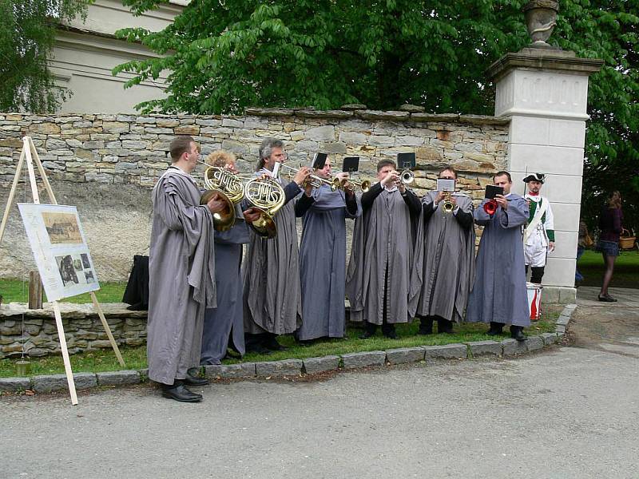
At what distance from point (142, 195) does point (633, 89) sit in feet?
28.6

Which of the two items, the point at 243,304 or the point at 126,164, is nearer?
the point at 243,304

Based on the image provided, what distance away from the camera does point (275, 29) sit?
30.1 feet

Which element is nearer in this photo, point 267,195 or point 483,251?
point 267,195

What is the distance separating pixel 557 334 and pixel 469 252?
1.39 meters

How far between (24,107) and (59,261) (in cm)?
1030

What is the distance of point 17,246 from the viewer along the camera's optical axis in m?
8.97

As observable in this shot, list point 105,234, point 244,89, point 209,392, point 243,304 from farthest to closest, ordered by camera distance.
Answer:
point 244,89
point 105,234
point 243,304
point 209,392

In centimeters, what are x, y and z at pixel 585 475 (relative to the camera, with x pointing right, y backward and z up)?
(154, -378, -137)

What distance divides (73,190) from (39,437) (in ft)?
18.5

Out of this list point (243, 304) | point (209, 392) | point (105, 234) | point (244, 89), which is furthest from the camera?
point (244, 89)

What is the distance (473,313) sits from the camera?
7.20 m

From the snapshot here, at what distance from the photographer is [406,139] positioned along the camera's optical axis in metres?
9.48

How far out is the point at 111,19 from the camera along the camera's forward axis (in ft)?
52.3

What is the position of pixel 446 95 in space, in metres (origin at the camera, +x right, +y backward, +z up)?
(2.23, -11.43, 2.52)

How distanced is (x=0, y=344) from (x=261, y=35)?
566 cm

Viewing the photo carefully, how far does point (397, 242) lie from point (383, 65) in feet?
20.3

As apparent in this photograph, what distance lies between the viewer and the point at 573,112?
9.55 metres

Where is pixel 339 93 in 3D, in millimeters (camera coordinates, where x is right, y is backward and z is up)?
(345, -11070, 2468)

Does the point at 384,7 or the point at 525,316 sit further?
the point at 384,7

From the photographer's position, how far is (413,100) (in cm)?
1221

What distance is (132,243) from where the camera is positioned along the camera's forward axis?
9258 mm

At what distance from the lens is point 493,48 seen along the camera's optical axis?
35.5 ft
